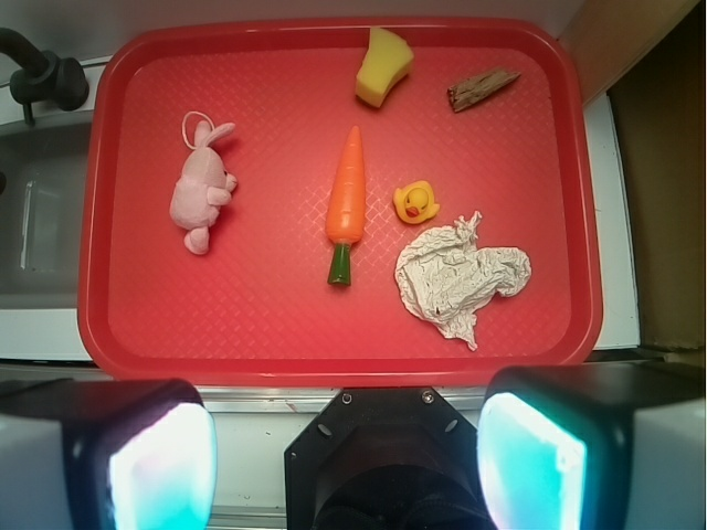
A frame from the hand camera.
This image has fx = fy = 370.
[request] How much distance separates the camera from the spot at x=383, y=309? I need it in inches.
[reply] 11.5
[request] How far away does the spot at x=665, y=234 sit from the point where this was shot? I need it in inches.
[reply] 10.4
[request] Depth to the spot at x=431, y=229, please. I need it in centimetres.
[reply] 29.1
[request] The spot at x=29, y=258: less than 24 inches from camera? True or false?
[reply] true
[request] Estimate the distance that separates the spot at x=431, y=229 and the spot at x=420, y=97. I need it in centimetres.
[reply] 11.7
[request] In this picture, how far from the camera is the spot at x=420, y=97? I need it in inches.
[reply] 12.1
